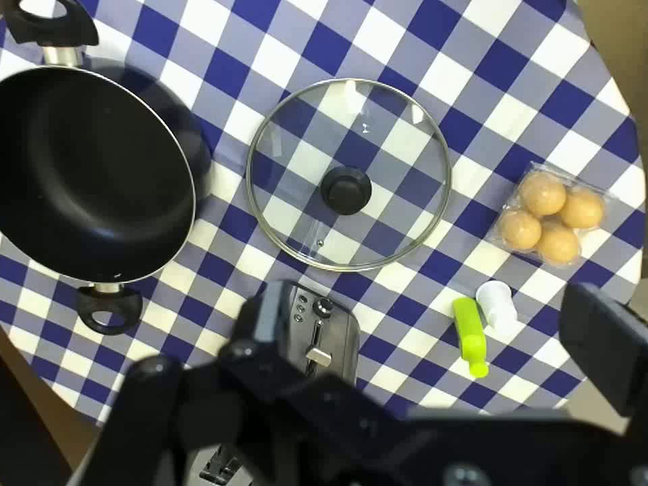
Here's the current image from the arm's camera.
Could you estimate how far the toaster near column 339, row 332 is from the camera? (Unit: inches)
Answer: Maybe 24.8 in.
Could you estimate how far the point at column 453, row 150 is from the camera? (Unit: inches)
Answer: Maybe 22.9 in.
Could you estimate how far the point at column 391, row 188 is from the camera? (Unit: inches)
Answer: Maybe 24.0 in.
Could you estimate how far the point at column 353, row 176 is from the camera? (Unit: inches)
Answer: Maybe 22.1 in.
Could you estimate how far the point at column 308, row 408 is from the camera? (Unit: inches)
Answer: Maybe 3.5 in.
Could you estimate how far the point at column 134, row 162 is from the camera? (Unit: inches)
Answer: Maybe 24.7 in.
